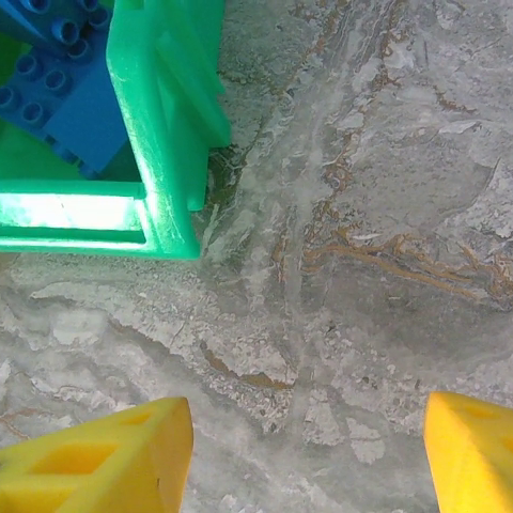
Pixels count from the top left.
(1) Direction in the image for moving the green container at 26,200 to the blue block at 61,100? Answer up or down.
Solution: Up.
(2) State whether the blue block at 61,100 appears to the left or right of the gripper in the photo.
Solution: Left.
(3) For the gripper to distance itself from the green container at 26,200, does it need to move left or right?
Solution: Right.
(4) Moving forward 3 centimetres, would the gripper's fingertips go farther than the green container at 26,200? Return a boolean.
Solution: False
